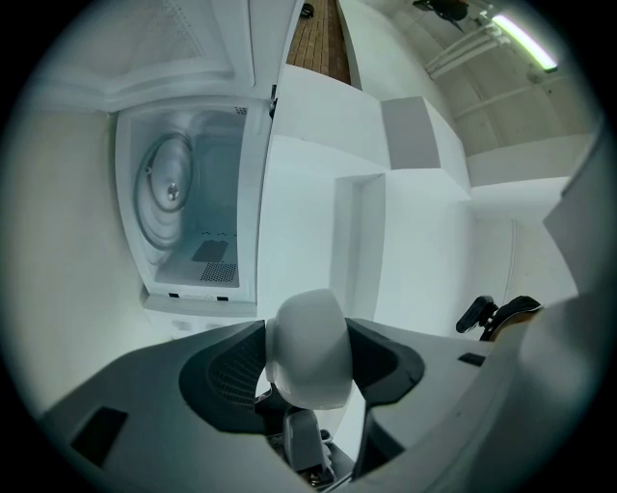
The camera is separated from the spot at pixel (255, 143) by 0.149m.
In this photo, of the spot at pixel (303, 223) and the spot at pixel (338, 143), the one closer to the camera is the spot at pixel (338, 143).
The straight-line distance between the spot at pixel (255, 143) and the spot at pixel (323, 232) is 0.493m.
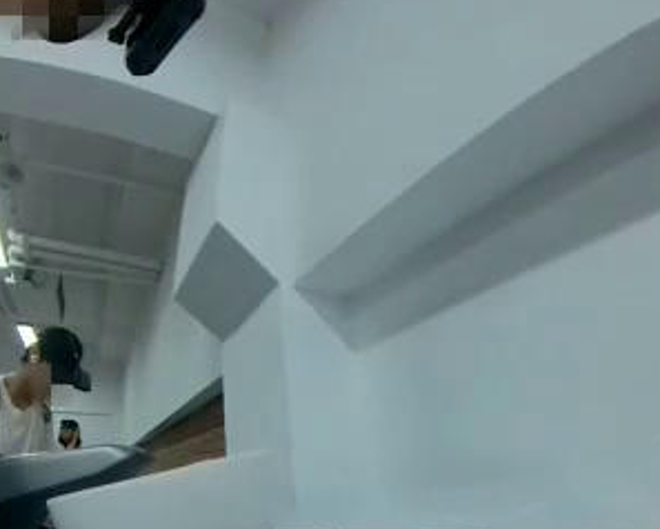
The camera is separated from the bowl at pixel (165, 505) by 0.073m.
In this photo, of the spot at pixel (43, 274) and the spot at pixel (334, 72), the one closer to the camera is the spot at pixel (334, 72).
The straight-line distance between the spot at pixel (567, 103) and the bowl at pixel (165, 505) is 0.588m.
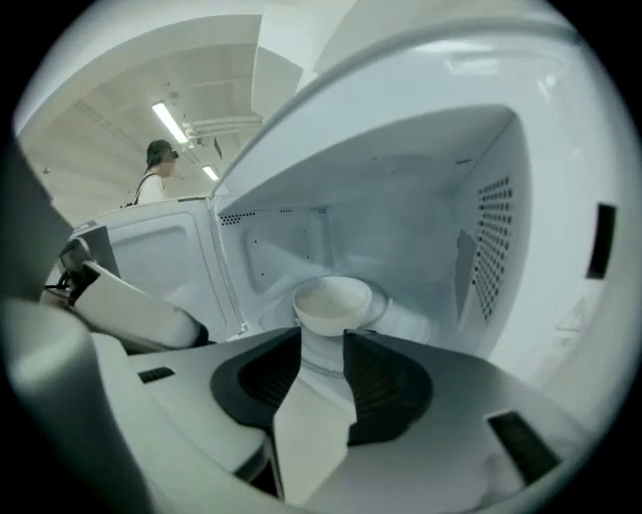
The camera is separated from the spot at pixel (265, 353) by 0.067m.
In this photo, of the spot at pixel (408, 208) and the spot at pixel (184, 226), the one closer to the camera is the spot at pixel (184, 226).
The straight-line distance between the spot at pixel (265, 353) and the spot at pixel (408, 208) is 0.304m.
